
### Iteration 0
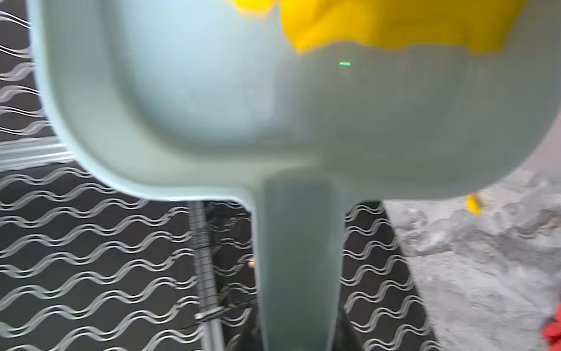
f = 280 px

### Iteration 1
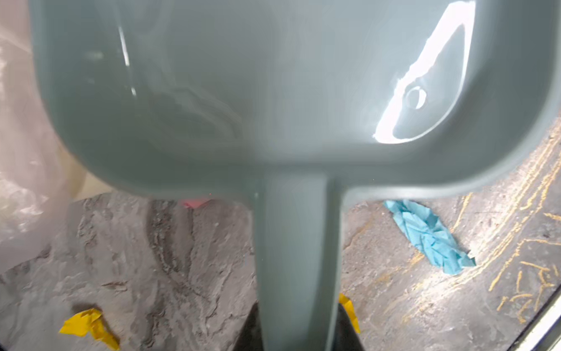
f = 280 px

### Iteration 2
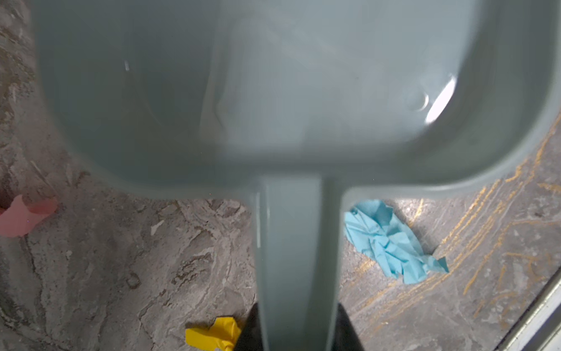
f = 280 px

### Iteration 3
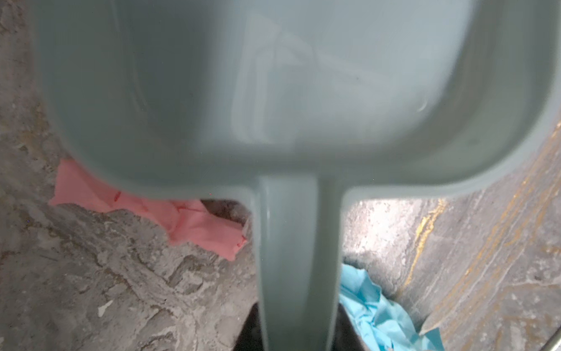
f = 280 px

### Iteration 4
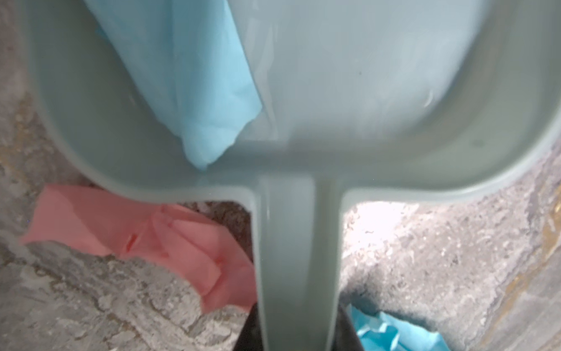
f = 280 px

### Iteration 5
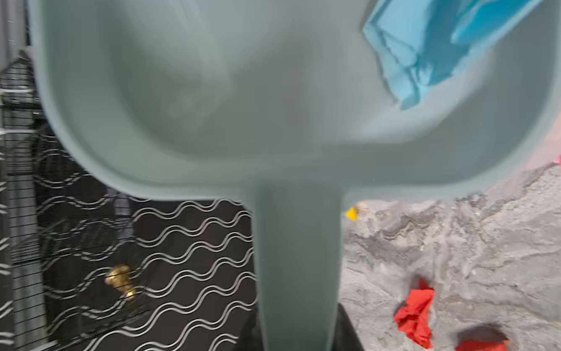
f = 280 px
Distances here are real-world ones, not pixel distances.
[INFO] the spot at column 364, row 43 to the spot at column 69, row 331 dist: 52.6 cm
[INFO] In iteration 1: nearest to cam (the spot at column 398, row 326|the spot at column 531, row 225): the spot at column 531, row 225
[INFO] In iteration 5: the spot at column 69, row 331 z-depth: 42.6 cm
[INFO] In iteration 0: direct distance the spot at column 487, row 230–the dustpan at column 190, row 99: 44.1 cm
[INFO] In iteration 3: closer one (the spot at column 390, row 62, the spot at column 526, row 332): the spot at column 390, row 62
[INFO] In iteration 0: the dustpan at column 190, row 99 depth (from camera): 7.5 cm
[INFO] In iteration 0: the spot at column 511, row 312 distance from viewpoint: 36.0 cm
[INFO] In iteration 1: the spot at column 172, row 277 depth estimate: 38.8 cm
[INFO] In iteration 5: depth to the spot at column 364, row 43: 7.7 cm
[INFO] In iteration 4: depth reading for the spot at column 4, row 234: 12.4 cm
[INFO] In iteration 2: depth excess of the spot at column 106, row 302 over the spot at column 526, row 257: 8.1 cm
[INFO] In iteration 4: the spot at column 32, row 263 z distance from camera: 12.9 cm
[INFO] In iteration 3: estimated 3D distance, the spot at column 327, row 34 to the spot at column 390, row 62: 2.0 cm
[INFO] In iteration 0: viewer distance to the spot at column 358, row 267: 60.7 cm
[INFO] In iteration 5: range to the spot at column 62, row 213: 47.5 cm
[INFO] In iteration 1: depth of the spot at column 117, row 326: 44.7 cm
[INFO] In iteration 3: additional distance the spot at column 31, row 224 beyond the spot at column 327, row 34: 8.7 cm
